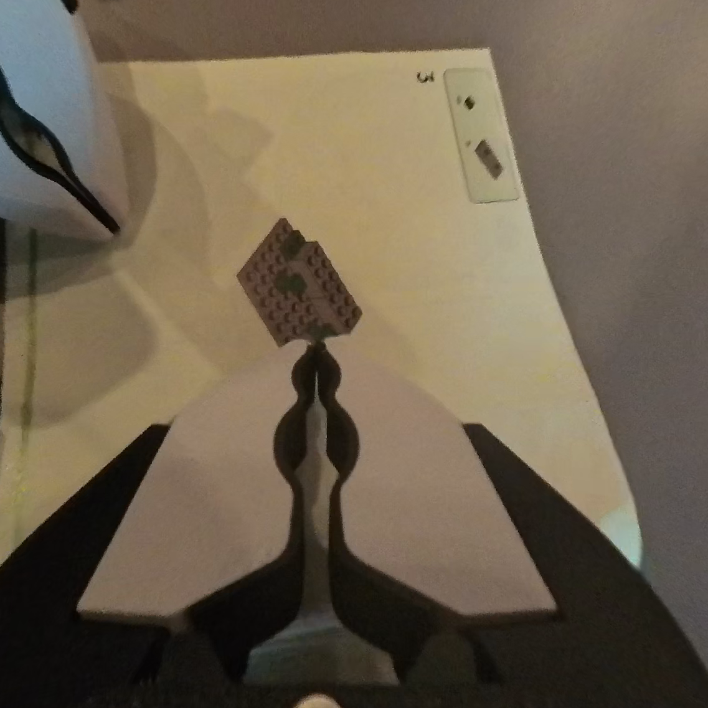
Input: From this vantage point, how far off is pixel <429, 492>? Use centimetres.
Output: About 8.1 centimetres from the camera.
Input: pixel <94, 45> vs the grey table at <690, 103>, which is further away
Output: Looks like the grey table at <690, 103>.
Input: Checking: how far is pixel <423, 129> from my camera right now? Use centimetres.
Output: About 18.7 centimetres from the camera.
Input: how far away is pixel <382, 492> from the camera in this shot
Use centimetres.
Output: Estimated at 8.1 centimetres.
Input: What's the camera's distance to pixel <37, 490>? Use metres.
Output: Around 0.127 metres.
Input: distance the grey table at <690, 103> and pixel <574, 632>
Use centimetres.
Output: Roughly 22.5 centimetres in a straight line.
